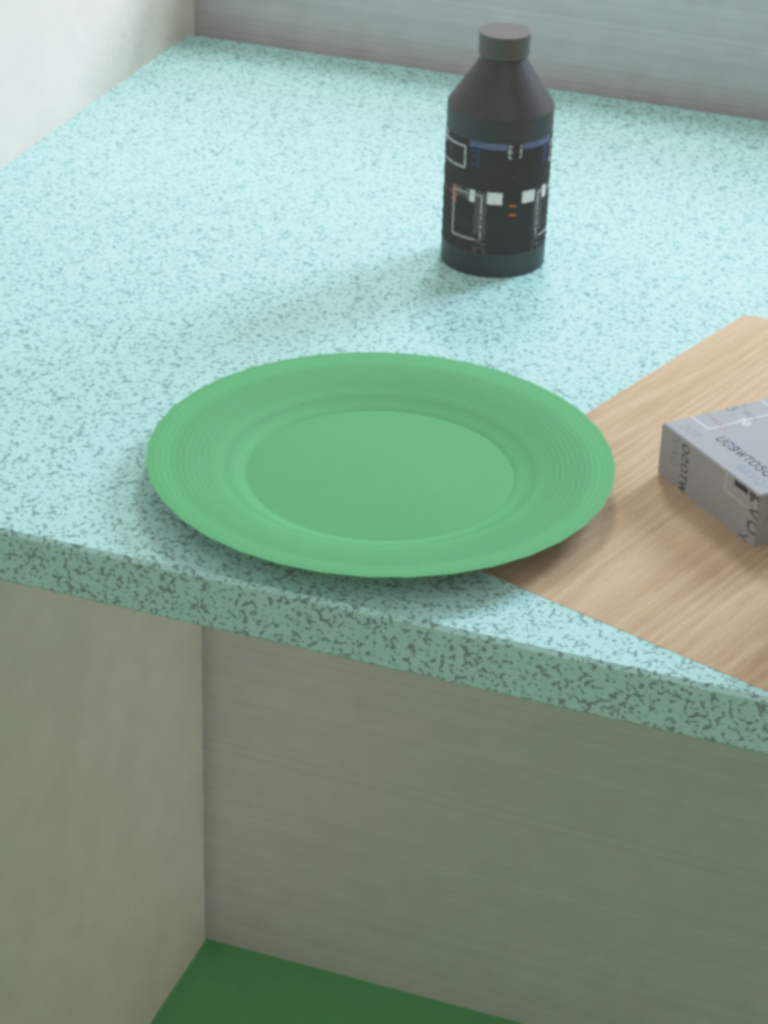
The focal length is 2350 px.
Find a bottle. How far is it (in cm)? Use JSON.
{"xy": [497, 160], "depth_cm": 135.5}
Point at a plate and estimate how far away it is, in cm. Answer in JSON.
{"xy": [380, 464], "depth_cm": 118.1}
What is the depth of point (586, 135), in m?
1.601
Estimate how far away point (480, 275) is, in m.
1.393
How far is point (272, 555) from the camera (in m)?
1.082
